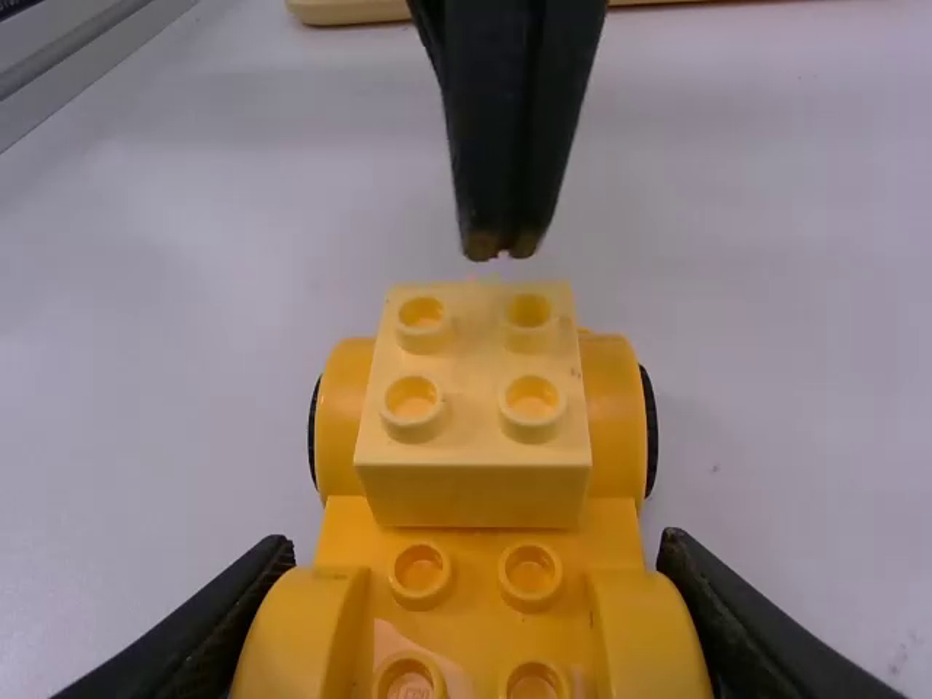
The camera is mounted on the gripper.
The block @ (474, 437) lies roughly 31mm from the fingertips.
